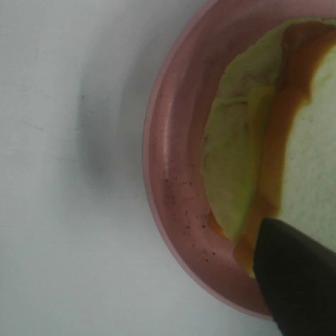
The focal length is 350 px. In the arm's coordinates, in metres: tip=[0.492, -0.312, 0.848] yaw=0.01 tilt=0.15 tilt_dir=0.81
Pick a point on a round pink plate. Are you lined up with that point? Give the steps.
Round pink plate: at (170, 190)
Spot straight below the gripper: (104, 166)
Gap right in the image ≈ 0.040 m
Gap up in the image ≈ -0.013 m
Image right, in the arm's axes = (cos(yaw), sin(yaw)) = (cos(0.01), sin(0.01)) = (1.000, 0.010)
Image up, in the arm's axes = (-sin(yaw), cos(yaw)) = (-0.010, 1.000)
Move = gap right · image right + gap up · image up = 0.040 · (1.000, 0.010) + (-0.013) · (-0.010, 1.000) = (0.040, -0.013) m
New position = tip + move = (0.492, -0.312) + (0.040, -0.013) = (0.532, -0.325) m
Length of the move = √(0.040² + (-0.013)²) = 0.042 m
Lined up (within 0.02 m)? 0.042 ≥ 0.02, so no
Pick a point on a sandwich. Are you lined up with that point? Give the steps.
Sandwich: at (317, 147)
Spot straight below the gripper: (104, 166)
Gap right in the image ≈ 0.098 m
Gap up in the image ≈ 0.023 m
Image right, in the arm's axes = (cos(yaw), sin(yaw)) = (cos(0.01), sin(0.01)) = (1.000, 0.010)
Image up, in the arm's axes = (-sin(yaw), cos(yaw)) = (-0.010, 1.000)
Move = gap right · image right + gap up · image up = 0.098 · (1.000, 0.010) + 0.023 · (-0.010, 1.000) = (0.098, 0.024) m
New position = tip + move = (0.492, -0.312) + (0.098, 0.024) = (0.590, -0.288) m
Length of the move = √(0.098² + 0.024²) = 0.101 m
Lined up (within 0.02 m)? 0.101 ≥ 0.02, so no
